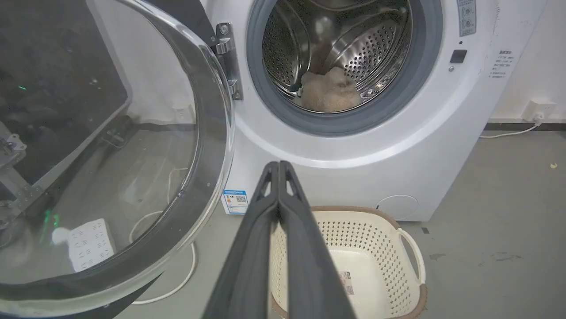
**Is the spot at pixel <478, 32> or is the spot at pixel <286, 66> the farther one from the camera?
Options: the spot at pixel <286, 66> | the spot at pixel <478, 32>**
the spot at pixel <286, 66>

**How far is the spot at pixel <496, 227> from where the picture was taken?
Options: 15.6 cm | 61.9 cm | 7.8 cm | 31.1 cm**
61.9 cm

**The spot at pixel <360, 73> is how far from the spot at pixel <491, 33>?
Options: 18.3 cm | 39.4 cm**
39.4 cm

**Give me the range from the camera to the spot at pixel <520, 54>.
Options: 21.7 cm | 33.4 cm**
33.4 cm

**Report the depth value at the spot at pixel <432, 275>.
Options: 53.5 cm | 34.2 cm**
53.5 cm

